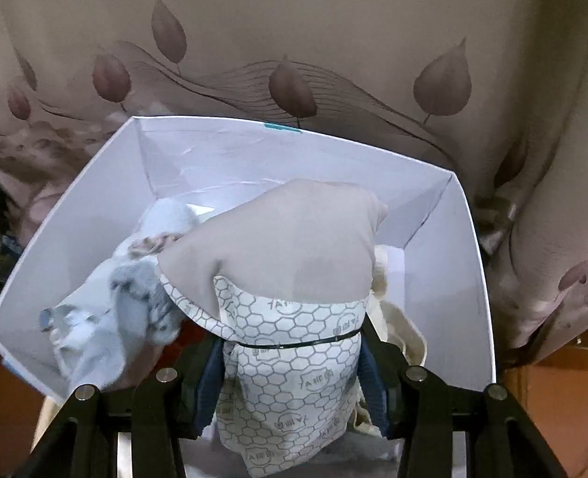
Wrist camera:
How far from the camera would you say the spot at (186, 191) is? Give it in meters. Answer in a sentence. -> The camera sees the spot at (186, 191) at a depth of 0.284 meters.
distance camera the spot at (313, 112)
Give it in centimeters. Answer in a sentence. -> Along the camera's viewing axis, the spot at (313, 112) is 29.4 centimeters out.
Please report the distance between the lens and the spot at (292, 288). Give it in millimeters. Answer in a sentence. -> Seen from the camera, the spot at (292, 288) lies at a depth of 90 millimeters.
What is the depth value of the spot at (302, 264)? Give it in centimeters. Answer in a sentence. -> From where the picture was taken, the spot at (302, 264) is about 9.1 centimeters away.
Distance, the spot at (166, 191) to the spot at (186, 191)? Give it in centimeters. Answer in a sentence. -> The spot at (186, 191) lies at a distance from the spot at (166, 191) of about 2.5 centimeters.
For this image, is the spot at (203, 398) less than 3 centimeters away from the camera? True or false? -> false
